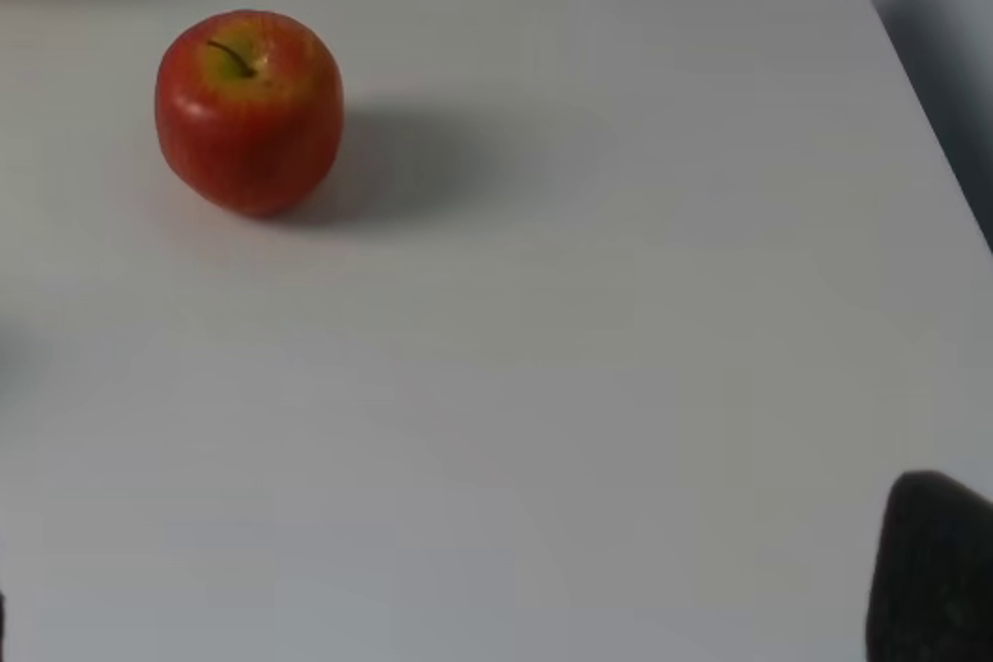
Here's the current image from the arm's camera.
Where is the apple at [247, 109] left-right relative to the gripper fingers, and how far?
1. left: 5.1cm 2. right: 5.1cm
1.
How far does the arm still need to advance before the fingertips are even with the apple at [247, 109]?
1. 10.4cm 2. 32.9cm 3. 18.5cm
2.
